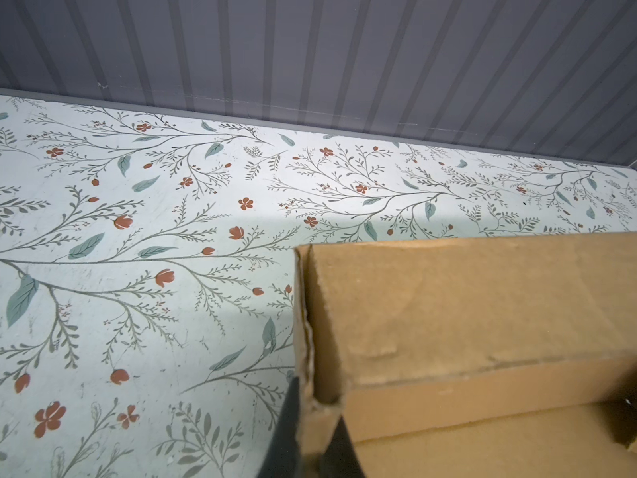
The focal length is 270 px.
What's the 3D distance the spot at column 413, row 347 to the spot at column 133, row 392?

20cm

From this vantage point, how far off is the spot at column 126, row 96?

38cm

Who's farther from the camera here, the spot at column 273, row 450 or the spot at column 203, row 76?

the spot at column 203, row 76

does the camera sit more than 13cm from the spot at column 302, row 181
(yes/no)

yes

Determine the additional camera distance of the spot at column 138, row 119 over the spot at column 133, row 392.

16cm

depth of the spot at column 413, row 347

7cm

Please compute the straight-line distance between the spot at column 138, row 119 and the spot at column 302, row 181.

23cm

